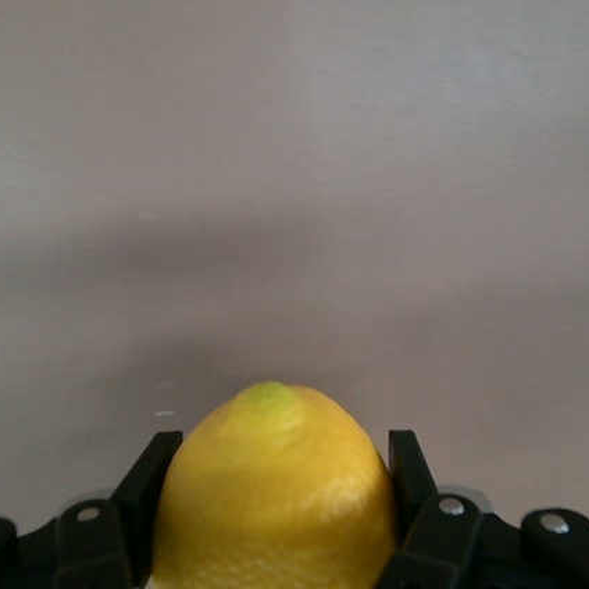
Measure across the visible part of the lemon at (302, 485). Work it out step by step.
Physical size: about 5.5 cm
Endpoints: (163, 485), (391, 485)
Size in the image = 391 - 163 = 228 px
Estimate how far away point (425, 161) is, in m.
0.250
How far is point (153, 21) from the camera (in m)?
0.236
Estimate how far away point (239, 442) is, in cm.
12.9
